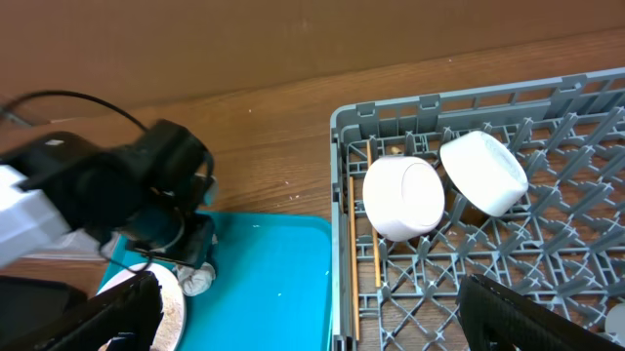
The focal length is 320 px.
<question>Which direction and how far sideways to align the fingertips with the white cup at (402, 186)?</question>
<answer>Seen from the wrist camera, the white cup at (402, 186) is offset from the fingertips by 11 cm right.</answer>
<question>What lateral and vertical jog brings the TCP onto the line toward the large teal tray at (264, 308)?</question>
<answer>In the plane normal to the approach direction, the tool must move to align with the large teal tray at (264, 308) by 7 cm left and 31 cm down.</answer>
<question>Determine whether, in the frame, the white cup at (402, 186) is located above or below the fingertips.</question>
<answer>In the frame, the white cup at (402, 186) is above the fingertips.</answer>
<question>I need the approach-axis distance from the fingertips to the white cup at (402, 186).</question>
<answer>Looking down the gripper's axis, the fingertips are behind the white cup at (402, 186) by 27 cm.</answer>
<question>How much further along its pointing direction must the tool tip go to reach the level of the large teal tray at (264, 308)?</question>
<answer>Looking down the gripper's axis, the fingertips are behind the large teal tray at (264, 308) by 28 cm.</answer>
